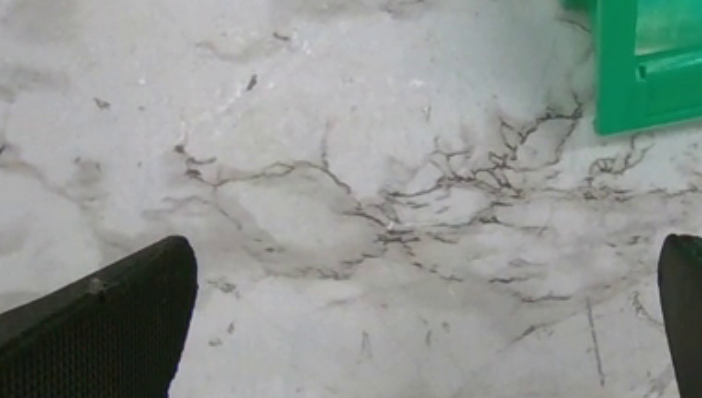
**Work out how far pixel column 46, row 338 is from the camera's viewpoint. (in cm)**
Looks like 10.2 cm.

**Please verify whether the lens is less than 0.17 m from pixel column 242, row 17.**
Nope.

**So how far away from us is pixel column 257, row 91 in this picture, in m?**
The depth is 0.298 m.

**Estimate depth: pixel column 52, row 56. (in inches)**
12.1 in.

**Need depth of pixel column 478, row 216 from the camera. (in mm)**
The depth is 288 mm.

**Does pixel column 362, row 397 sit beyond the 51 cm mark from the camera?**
Nope.

